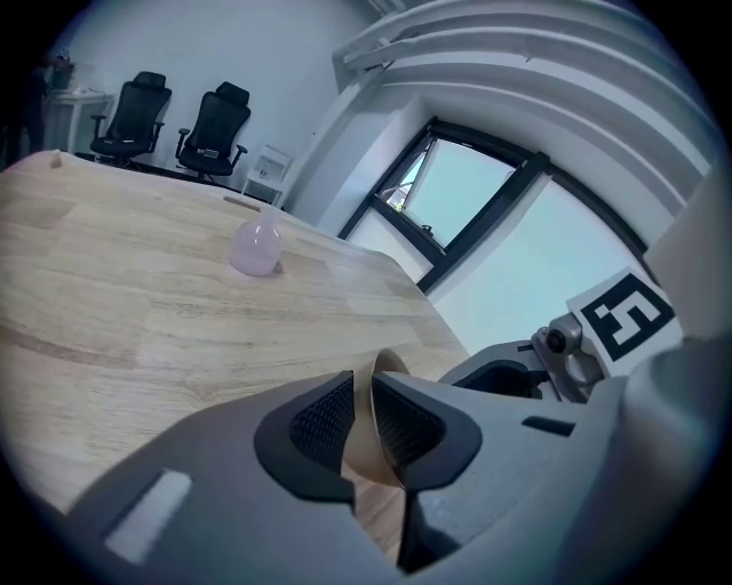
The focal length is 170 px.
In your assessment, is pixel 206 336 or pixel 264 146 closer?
pixel 206 336

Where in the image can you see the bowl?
(370, 447)

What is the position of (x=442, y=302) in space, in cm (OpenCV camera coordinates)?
(47.9, 8.3, 102.5)

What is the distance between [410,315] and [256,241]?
0.419 metres

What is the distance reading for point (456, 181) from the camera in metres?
1.089

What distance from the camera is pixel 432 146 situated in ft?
3.878

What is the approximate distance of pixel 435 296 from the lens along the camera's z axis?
3.454ft

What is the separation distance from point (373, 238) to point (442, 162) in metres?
0.871

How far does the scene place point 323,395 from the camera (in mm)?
75

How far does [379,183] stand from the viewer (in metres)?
1.366

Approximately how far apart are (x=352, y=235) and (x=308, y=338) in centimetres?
149.9

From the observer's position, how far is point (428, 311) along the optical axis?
634mm

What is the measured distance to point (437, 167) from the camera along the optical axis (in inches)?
47.66

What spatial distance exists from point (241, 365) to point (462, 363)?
0.211 meters

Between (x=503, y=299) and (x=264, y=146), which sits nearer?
(x=503, y=299)

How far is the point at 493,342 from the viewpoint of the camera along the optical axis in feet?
2.640

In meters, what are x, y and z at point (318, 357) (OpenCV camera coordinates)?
(-0.059, 0.087, 0.207)
